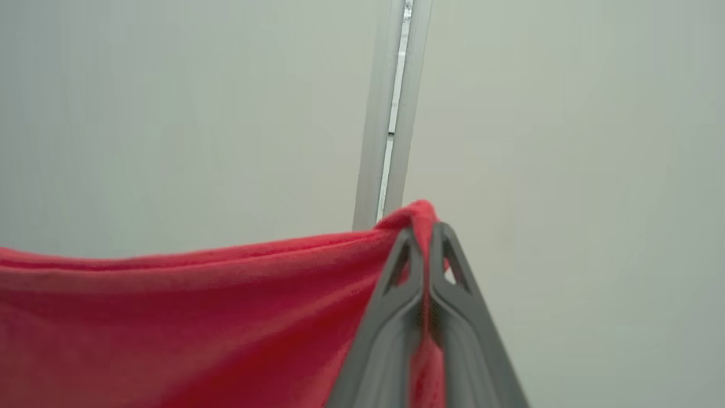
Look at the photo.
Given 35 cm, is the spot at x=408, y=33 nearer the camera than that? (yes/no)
no
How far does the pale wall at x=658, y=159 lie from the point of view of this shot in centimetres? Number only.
50.8
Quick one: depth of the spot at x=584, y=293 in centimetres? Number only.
54.8
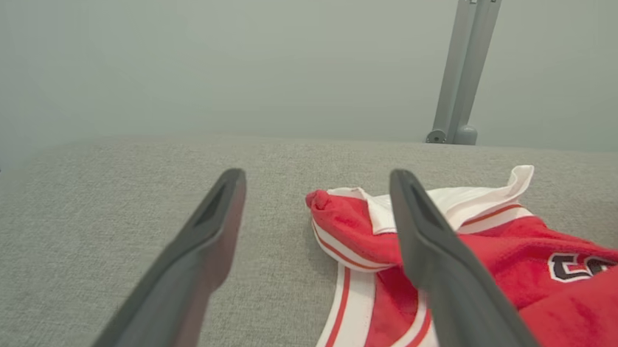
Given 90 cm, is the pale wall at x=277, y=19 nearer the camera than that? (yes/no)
yes
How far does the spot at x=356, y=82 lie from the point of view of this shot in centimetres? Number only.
64.4
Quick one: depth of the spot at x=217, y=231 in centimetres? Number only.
8.1
